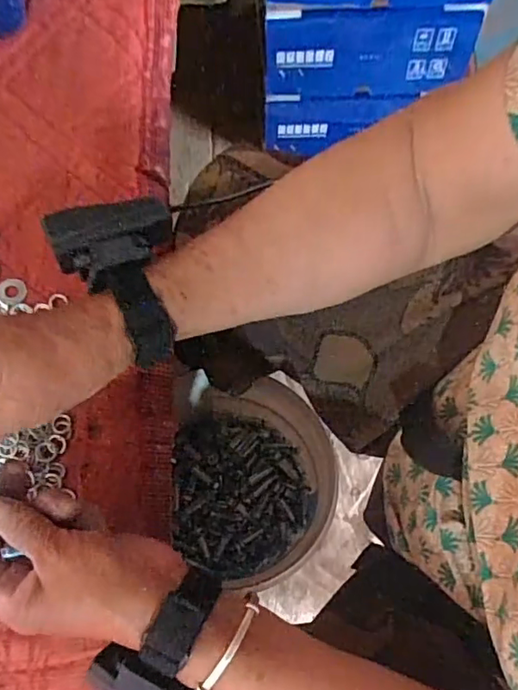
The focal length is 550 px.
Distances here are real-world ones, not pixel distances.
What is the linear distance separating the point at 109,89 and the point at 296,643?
0.44 m

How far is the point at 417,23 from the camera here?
2.747 feet

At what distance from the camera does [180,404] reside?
736 mm

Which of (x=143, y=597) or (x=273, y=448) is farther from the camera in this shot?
(x=273, y=448)

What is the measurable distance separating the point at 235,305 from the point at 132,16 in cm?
31.2

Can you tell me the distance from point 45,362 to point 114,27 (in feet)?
1.13

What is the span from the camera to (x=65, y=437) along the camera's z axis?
1.248 ft

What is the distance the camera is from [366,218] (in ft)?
1.22

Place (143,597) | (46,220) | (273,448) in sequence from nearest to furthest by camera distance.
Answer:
(143,597)
(46,220)
(273,448)

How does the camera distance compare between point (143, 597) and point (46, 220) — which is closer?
point (143, 597)

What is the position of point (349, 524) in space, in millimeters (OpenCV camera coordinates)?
(136, 286, 810)

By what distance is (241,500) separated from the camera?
71.4 cm

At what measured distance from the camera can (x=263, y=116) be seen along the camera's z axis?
38.80 inches

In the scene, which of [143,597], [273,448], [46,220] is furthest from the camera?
[273,448]

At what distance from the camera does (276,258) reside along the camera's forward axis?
1.167 feet

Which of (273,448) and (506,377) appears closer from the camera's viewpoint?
(506,377)

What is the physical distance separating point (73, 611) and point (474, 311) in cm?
34.7

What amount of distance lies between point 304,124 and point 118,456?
0.76 metres

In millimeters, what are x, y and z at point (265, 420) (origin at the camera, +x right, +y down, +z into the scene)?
(7, 116, 745)

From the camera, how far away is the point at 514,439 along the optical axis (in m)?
0.32

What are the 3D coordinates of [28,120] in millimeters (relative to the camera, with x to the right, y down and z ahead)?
(-186, -166, 479)

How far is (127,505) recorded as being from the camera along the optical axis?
1.245 feet

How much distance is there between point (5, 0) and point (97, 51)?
2.87 inches
